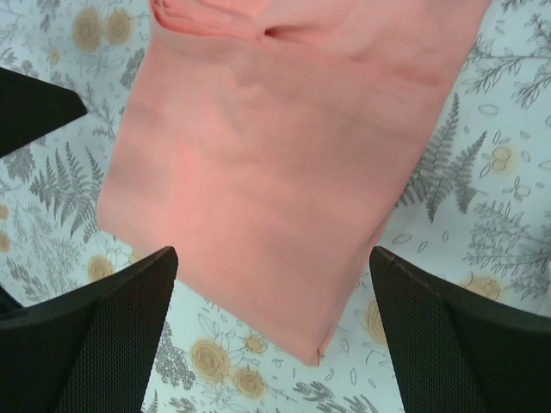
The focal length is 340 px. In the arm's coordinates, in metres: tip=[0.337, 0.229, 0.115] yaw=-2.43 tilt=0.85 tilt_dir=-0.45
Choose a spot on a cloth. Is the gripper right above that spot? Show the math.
Cloth: at (270, 111)
Spot straight below the gripper: (327, 225)
Offset right in the image ~ -0.045 m
Offset up in the image ~ 0.078 m
Image right, in the arm's axes = (cos(yaw), sin(yaw)) = (cos(-2.43), sin(-2.43)) = (-0.757, -0.653)
Image up, in the arm's axes = (-sin(yaw), cos(yaw)) = (0.653, -0.757)
Move = offset right * image right + offset up * image up = -0.045 * (-0.757, -0.653) + 0.078 * (0.653, -0.757) = (0.085, -0.030) m
Goal = tip + move = (0.337, 0.229) + (0.085, -0.030) = (0.422, 0.199) m
Length of the move = sqrt(0.085**2 + (-0.030)**2) = 0.090 m
Lined up (within 0.02 m)? 0.090 >= 0.02, so no
